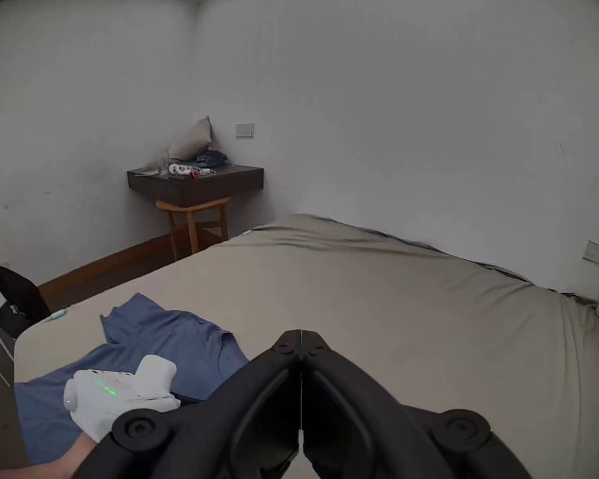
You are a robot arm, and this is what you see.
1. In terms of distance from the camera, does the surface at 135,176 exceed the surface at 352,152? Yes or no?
yes
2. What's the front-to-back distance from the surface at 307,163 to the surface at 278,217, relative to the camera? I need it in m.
approx. 0.24 m
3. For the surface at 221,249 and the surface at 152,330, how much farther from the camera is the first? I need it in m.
approx. 0.43 m
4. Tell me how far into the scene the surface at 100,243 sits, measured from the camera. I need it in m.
approx. 1.44 m
